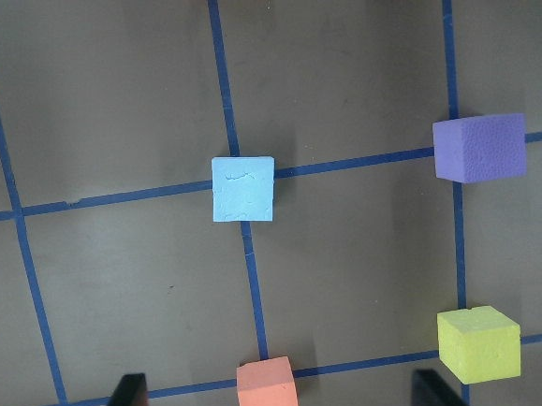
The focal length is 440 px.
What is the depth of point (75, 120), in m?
0.456
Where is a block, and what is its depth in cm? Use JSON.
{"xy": [478, 339], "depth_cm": 44.9}
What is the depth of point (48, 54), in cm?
44.3
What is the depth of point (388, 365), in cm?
51.8
